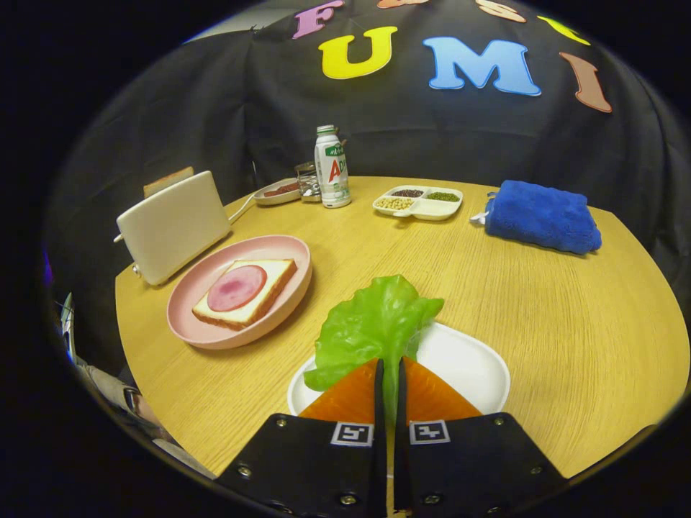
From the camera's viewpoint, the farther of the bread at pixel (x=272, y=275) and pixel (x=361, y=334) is the bread at pixel (x=272, y=275).
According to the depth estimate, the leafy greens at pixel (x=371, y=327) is 16.5 cm from the camera.
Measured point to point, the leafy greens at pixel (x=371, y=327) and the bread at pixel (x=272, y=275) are 14.7 cm apart.
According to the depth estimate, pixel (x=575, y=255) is 21.4 cm from the camera.
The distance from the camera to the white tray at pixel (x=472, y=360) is 14.0 cm.
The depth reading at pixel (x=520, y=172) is 49.2 cm.
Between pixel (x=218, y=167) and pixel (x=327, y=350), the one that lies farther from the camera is pixel (x=218, y=167).
